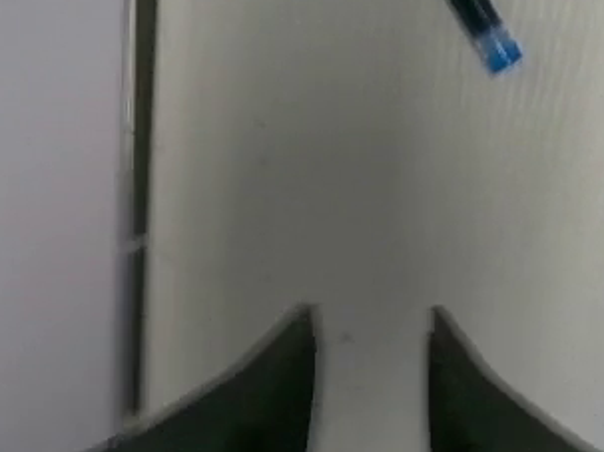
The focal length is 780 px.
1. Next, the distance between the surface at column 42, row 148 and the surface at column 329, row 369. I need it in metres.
Somewhere around 0.115m.
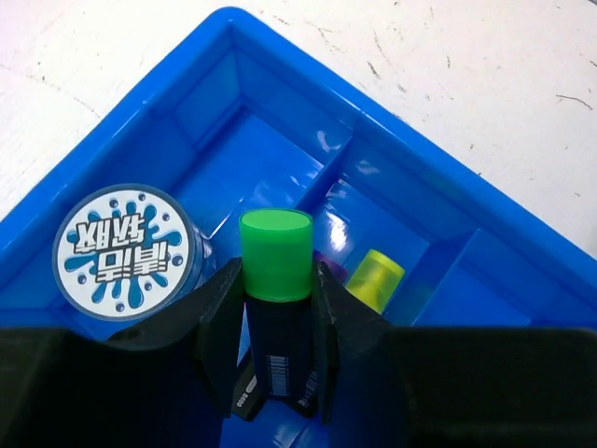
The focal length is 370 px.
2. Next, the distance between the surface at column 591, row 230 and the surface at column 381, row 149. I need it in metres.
Somewhere around 0.186m.
